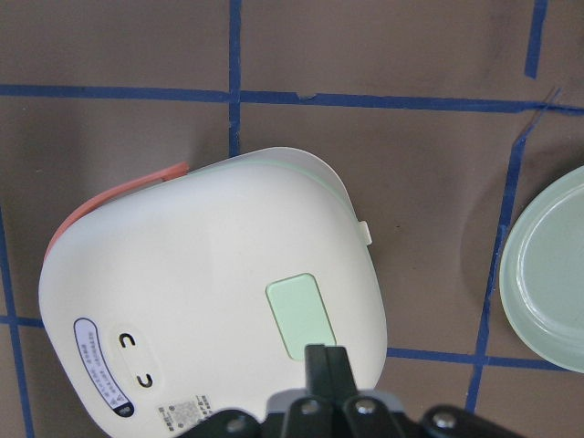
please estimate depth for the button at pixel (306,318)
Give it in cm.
Approximately 21.3 centimeters.
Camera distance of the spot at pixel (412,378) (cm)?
Approximately 42.6 centimeters.
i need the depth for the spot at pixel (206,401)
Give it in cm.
Approximately 22.9 centimeters.
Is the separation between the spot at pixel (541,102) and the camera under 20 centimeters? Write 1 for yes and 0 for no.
0
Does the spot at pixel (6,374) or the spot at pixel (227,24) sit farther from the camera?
The spot at pixel (6,374).
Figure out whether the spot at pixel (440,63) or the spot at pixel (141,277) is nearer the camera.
The spot at pixel (141,277).
